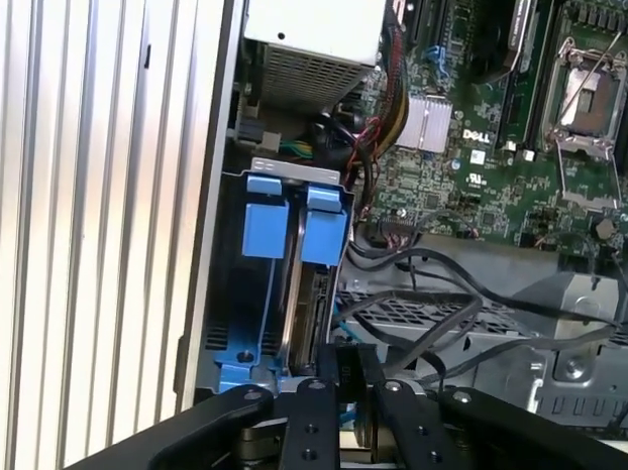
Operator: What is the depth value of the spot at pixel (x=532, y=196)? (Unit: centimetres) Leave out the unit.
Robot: 37.4
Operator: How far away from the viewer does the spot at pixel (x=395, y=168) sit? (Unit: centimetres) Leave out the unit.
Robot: 34.4
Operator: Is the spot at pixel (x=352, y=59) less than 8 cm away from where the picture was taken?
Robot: nope
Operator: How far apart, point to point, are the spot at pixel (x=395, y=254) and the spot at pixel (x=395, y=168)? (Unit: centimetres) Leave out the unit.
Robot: 7.6
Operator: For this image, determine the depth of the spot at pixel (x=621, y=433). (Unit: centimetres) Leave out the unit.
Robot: 31.9
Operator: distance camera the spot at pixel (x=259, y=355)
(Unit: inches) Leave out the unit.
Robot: 9.3
